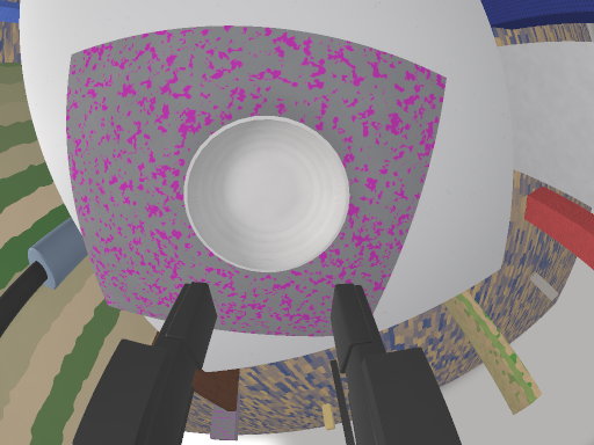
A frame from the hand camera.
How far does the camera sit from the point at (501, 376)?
The point at (501, 376) sits about 31.6 inches away.
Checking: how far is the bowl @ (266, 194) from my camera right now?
That's 8.6 inches.
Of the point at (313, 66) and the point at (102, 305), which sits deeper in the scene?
It would be the point at (102, 305).
